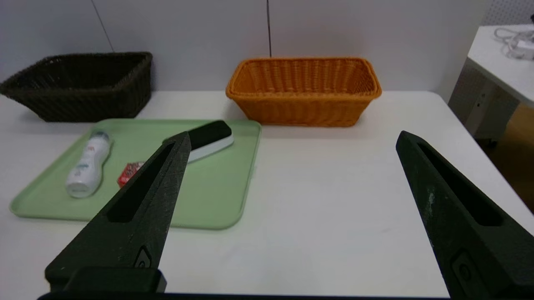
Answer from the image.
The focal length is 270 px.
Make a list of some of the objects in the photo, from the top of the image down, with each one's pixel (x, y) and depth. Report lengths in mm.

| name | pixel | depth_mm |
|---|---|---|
| white cable | [511, 41] | 801 |
| black wicker basket | [89, 87] | 727 |
| orange wicker basket | [332, 91] | 642 |
| black and white eraser | [210, 138] | 486 |
| red snack package | [130, 168] | 438 |
| white bottle | [85, 178] | 421 |
| green tray | [213, 192] | 425 |

